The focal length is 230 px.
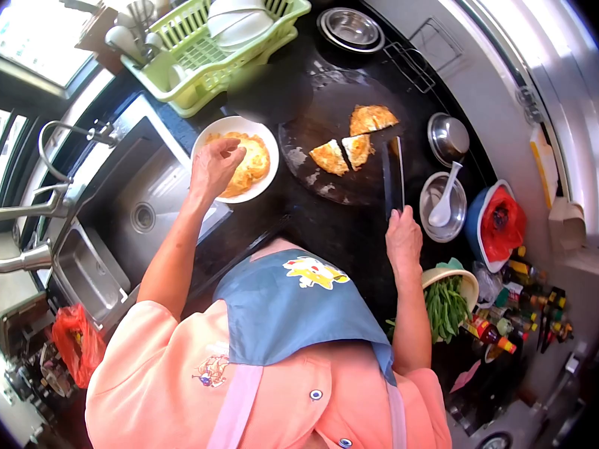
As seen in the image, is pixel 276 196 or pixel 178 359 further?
pixel 276 196

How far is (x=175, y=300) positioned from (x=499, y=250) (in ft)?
3.10

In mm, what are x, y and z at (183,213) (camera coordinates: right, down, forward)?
(-184, -16, 332)

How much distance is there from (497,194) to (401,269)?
0.45 m

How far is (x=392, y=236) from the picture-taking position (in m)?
0.43

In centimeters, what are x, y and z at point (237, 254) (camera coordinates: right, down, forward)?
(-15.1, 7.2, 54.2)

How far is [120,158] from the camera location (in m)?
0.53

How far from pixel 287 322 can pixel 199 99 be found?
1.645 feet

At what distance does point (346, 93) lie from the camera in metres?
0.49

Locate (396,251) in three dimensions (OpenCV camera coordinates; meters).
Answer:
(0.185, 0.052, 0.410)

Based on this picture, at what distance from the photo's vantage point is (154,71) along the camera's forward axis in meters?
0.35

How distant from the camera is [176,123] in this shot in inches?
19.03

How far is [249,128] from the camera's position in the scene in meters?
0.50

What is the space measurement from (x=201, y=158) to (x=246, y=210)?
21.2cm

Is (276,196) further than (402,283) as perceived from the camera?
Yes

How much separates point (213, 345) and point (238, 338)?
0.095 feet

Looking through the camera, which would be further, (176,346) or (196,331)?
(196,331)

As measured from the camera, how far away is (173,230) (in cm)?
33.1

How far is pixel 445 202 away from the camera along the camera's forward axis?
564 mm

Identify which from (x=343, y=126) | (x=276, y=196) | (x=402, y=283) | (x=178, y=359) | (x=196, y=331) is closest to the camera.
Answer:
(x=178, y=359)

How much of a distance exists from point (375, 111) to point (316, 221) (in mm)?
310

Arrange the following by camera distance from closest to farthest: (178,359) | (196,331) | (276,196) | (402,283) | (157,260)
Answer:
(178,359), (196,331), (157,260), (402,283), (276,196)

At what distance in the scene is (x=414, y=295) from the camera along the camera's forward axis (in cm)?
38.3
